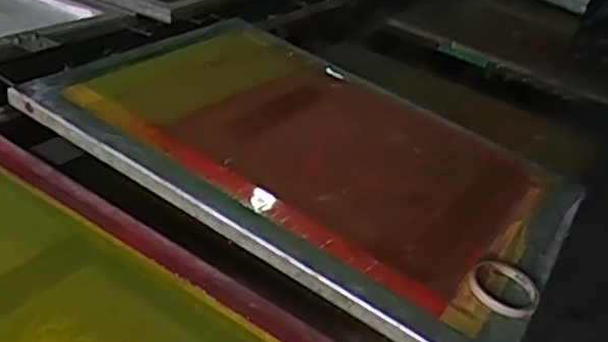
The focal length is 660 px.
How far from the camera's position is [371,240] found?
895 millimetres

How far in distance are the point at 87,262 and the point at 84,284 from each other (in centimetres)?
2.9

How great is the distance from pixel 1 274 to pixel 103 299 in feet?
0.324

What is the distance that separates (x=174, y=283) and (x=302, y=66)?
2.281ft

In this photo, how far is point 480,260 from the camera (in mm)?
914

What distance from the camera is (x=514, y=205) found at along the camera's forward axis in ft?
3.440

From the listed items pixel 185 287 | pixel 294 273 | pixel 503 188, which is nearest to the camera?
pixel 185 287

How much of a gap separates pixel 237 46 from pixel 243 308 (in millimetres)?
731

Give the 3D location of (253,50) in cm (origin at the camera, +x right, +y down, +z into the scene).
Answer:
(-10.0, -24.2, 133.5)

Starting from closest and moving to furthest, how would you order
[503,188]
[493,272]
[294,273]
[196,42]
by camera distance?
[294,273], [493,272], [503,188], [196,42]

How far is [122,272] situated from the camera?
27.33 inches

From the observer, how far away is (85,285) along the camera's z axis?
2.183 feet

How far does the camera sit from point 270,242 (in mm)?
798

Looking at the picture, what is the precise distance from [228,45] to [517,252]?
699 mm

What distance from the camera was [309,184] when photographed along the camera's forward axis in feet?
3.026

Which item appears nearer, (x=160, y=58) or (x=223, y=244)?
(x=223, y=244)

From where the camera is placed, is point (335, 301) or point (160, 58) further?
point (160, 58)

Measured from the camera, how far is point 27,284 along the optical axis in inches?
25.35

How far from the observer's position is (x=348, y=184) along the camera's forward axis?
92.9cm

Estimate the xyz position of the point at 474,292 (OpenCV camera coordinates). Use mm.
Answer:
(213, 152, 819)

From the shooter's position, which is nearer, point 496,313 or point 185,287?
point 185,287

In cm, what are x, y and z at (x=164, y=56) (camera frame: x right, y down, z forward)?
(-24.0, -19.6, 114.1)

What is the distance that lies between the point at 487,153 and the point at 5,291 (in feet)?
2.523
